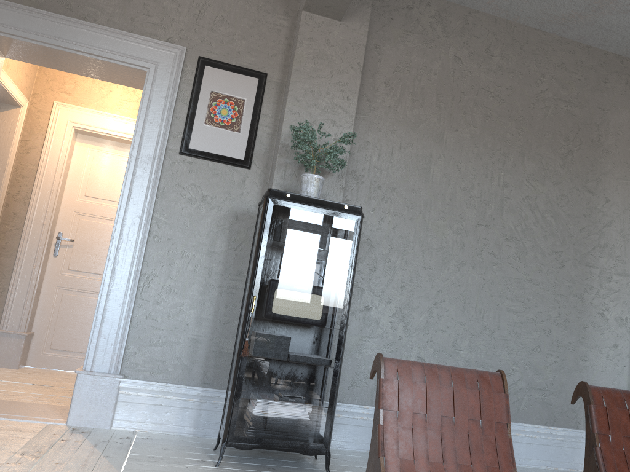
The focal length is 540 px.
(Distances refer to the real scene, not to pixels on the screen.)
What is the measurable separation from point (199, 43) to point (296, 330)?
2.02 m

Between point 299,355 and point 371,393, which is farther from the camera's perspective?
point 371,393

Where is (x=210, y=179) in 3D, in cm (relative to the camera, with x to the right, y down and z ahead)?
(-82, -37, 351)

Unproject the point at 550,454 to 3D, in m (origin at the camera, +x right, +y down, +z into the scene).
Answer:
(1.52, 1.57, 3.91)

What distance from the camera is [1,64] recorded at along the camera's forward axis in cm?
357

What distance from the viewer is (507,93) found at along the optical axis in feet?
13.7

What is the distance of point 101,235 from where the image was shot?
16.9ft

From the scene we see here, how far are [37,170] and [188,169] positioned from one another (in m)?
2.26

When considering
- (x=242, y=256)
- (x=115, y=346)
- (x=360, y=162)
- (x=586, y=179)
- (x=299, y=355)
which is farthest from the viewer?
(x=586, y=179)

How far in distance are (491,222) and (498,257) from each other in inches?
10.3

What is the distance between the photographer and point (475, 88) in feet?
13.5

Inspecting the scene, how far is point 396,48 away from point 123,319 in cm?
262

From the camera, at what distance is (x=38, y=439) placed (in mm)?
2738

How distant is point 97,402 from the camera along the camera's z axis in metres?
3.15

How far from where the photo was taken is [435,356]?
378 cm

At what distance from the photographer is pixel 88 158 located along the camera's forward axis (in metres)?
5.19

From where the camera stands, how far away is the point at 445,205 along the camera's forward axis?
3.93 meters

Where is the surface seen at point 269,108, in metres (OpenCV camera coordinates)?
(-0.47, -0.86, 3.66)

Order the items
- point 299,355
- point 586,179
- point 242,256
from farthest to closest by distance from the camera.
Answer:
point 586,179 > point 242,256 > point 299,355

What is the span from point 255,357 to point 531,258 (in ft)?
7.48

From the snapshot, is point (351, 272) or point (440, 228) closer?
point (351, 272)

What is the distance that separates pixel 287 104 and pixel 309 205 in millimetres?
845
